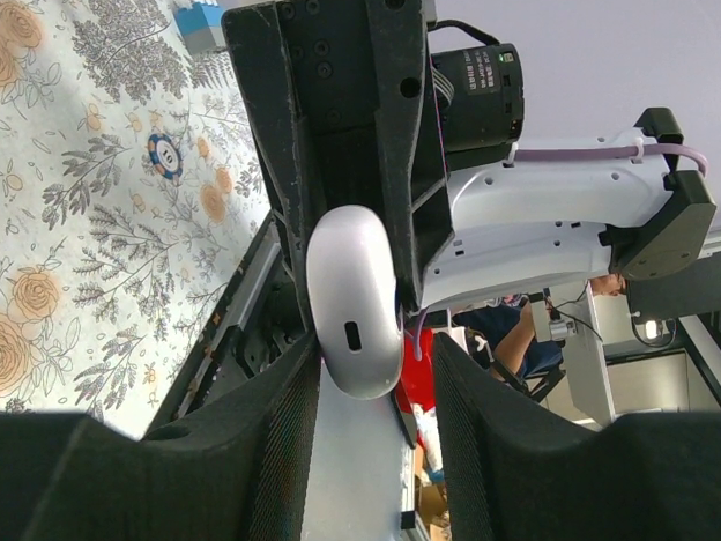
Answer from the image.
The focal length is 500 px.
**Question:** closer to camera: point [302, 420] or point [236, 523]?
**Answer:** Point [236, 523].

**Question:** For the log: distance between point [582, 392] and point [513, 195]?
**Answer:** Approx. 902 mm.

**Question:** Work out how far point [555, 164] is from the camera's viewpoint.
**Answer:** Approx. 345 mm.

